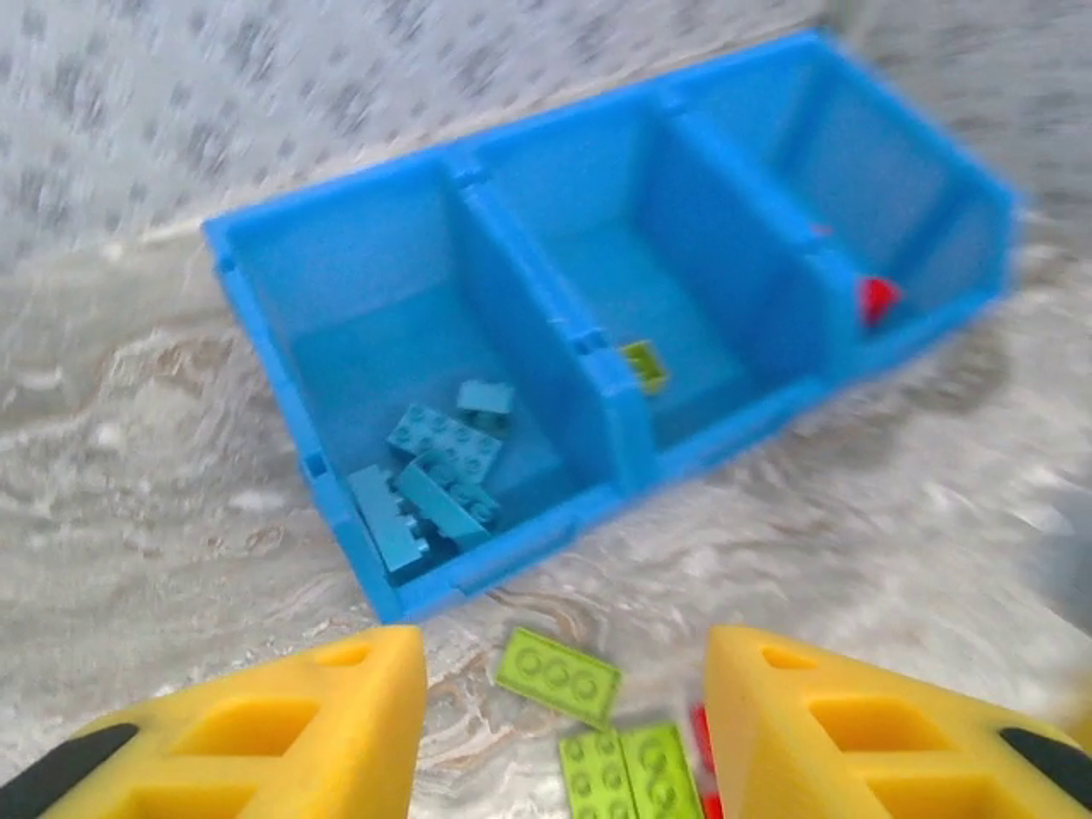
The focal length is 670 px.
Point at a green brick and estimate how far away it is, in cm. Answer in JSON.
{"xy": [540, 669], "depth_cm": 36.1}
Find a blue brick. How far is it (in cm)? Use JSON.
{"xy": [427, 430], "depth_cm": 41.2}
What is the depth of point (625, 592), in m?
0.395
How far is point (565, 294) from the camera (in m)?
0.359
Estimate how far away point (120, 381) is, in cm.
44.4
